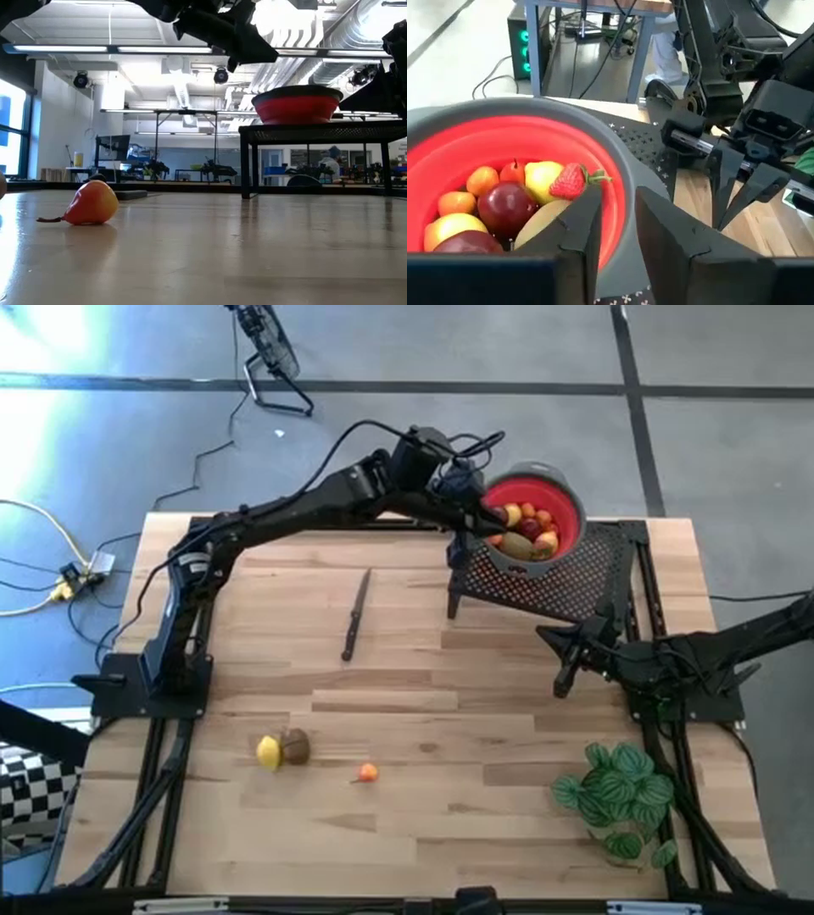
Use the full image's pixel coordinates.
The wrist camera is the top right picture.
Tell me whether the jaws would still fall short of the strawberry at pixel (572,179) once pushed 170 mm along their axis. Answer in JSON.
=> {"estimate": false}
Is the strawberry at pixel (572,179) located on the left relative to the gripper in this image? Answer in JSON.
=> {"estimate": true}
